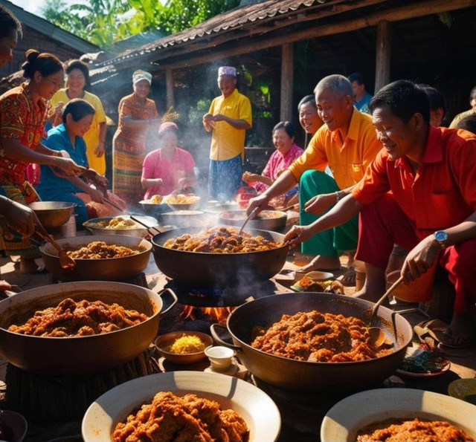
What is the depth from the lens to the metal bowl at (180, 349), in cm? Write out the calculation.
Opposite edges: (154, 344), (212, 344)
Real size parallel to the image plane ≈ 37.5 cm
Size in pixels = 212 - 154 = 58 px
Focal length ≈ 440 px
Distance = focal length · real size / size in pixels = 440 · 37.5 / 58 = 284.5 cm
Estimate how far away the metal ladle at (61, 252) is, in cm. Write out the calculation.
Opposite edges: (36, 225), (72, 267)
Real size parallel to the image plane ≈ 36.8 cm
Size in pixels = √((72 - 36)² + (267 - 225)²) = 55 px
Distance = focal length · real size / size in pixels = 440 · 36.8 / 55 = 294.4 cm
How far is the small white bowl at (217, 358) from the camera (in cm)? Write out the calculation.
Opposite edges: (204, 352), (234, 353)
Real size parallel to the image plane ≈ 16.9 cm
Size in pixels = √((234 - 204)² + (353 - 352)²) = 30 px
Distance = focal length · real size / size in pixels = 440 · 16.9 / 30 = 247.9 cm
